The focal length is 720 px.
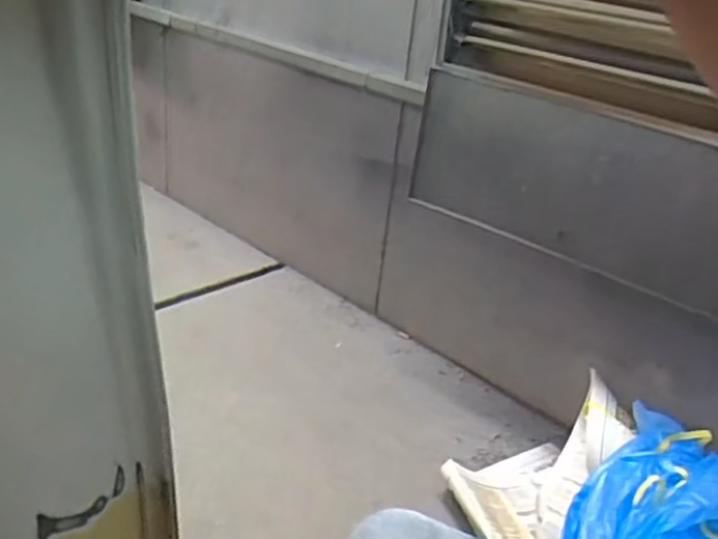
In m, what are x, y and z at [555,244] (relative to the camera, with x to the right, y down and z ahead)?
(0.334, -0.043, 1.216)

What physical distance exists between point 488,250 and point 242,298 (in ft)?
1.938

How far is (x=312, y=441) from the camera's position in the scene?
1.235 m

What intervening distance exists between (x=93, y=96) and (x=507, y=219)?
3.358 feet

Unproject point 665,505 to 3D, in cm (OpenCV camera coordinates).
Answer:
(40.2, 30.9, 93.9)

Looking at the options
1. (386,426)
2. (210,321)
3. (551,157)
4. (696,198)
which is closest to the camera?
(696,198)

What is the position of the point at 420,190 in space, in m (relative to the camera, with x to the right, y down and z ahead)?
(0.113, -0.147, 1.323)

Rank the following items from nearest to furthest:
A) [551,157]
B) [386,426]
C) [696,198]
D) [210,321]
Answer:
[696,198] < [551,157] < [386,426] < [210,321]

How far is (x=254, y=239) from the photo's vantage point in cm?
179.3

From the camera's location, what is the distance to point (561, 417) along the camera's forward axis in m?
1.384

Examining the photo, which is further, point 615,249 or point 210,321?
point 210,321

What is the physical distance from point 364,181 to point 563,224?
45.7 cm

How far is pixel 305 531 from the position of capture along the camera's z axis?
108.5 cm

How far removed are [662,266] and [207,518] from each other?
80.3cm

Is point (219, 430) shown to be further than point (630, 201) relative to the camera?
Yes

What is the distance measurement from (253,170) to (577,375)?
2.847 ft

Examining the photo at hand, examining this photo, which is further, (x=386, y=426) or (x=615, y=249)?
(x=386, y=426)

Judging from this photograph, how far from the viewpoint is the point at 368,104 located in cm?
142.1

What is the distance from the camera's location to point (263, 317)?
1.547 metres

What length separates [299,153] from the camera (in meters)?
1.580

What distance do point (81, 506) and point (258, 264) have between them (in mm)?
1419

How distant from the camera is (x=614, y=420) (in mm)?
1119

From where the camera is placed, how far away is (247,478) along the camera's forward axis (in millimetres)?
1180
